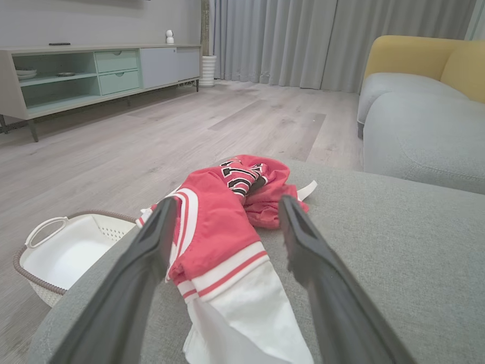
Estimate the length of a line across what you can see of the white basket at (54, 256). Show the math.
Actual size ≈ 23.9 cm
Endpoints: (29, 281), (100, 211)
Size in pixels = √((100 - 29)² + (281 - 211)²) = 100 px
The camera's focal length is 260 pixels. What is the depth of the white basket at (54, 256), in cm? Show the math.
Distance = focal length × actual size / size in pixels = 260 × 23.9 / 100 = 62.1 cm
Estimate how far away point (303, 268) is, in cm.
8.0
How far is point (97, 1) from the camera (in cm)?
207.2
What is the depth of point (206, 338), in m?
0.18
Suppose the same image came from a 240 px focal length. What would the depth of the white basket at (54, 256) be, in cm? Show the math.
Distance = focal length × actual size / size in pixels = 240 × 23.9 / 100 = 57.4 cm
